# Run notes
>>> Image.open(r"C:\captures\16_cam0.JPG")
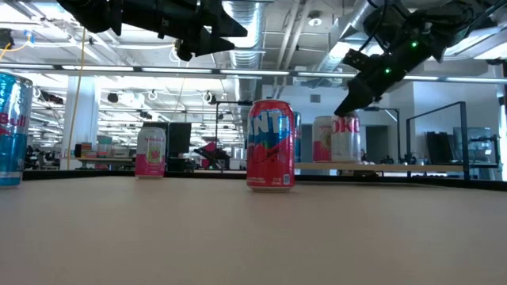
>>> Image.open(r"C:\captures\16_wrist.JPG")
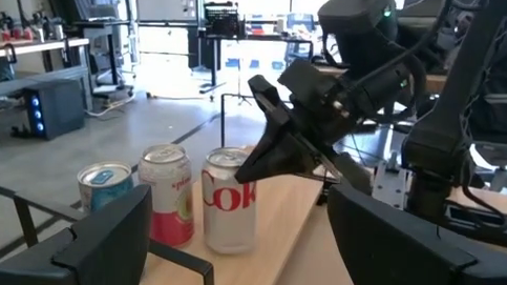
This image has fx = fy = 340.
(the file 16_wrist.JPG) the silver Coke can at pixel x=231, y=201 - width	59 mm
